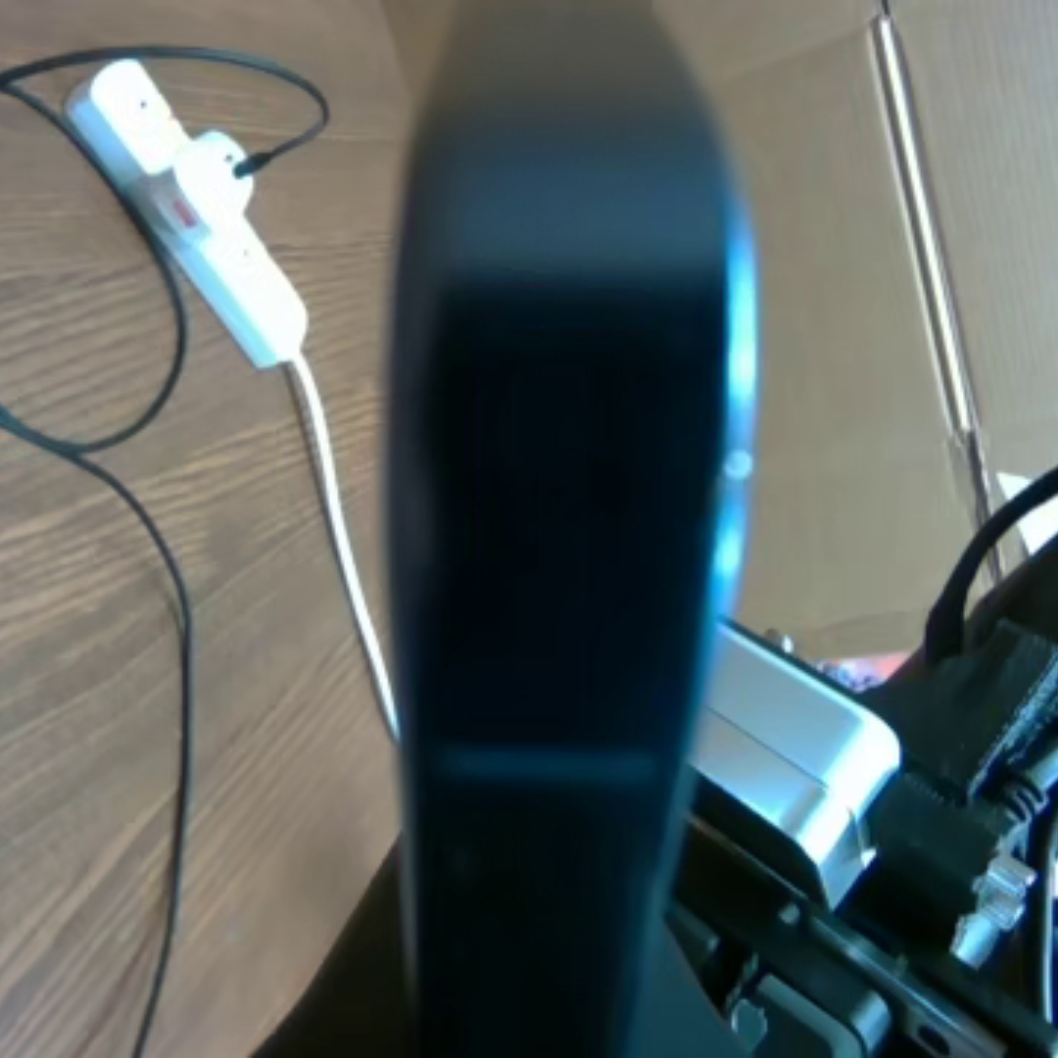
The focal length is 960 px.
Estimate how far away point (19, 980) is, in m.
0.426
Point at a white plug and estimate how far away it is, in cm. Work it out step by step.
Pixel: (174, 171)
Endpoints: (102, 68), (305, 331)
Apparent span = √((305 − 102)² + (331 − 68)²) = 332 px
Physical span ≈ 20.3 cm
Depth = focal length × physical span ÷ apparent span = 960 × 20.3 ÷ 332 = 58.7 cm
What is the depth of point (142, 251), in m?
0.588
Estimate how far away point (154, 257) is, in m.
0.595
